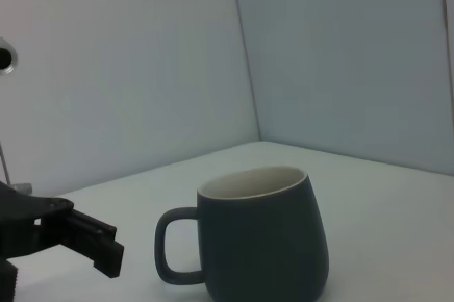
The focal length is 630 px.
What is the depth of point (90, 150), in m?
0.918
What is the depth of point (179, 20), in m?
0.952
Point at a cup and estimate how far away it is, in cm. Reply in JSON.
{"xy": [263, 244], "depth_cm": 43.2}
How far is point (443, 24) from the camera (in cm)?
64.7
